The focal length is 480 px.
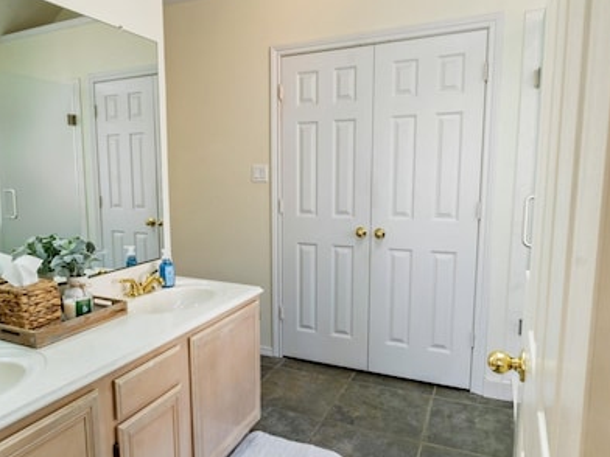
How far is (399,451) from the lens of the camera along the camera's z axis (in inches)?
91.0

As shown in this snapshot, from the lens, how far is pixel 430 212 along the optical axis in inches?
118

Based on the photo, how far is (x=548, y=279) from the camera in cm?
72

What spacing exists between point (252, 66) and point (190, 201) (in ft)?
3.45

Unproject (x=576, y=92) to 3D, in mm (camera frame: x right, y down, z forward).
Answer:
(281, -140, 548)

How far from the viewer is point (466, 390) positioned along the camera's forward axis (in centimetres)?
298

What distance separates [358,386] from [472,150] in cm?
156

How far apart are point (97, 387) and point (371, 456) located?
57.6 inches

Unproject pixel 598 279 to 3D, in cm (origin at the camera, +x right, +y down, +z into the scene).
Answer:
(20, 4, 36)

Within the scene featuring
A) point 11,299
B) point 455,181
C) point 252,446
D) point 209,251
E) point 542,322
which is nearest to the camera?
point 542,322

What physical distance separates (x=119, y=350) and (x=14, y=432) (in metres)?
0.42

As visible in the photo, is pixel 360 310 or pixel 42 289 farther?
pixel 360 310

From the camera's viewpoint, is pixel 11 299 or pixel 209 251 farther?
pixel 209 251

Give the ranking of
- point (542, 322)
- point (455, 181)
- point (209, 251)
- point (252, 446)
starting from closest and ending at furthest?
point (542, 322), point (252, 446), point (455, 181), point (209, 251)

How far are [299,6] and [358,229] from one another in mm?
1457

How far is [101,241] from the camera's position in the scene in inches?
83.4

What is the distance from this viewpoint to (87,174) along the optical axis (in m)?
2.05

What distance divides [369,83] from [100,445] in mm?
2501

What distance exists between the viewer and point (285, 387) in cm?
296

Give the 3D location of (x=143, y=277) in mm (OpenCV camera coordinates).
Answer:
(-801, 244, 2306)

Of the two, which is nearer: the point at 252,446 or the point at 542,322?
the point at 542,322

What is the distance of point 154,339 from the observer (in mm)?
1565

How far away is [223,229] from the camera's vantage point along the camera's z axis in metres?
3.51
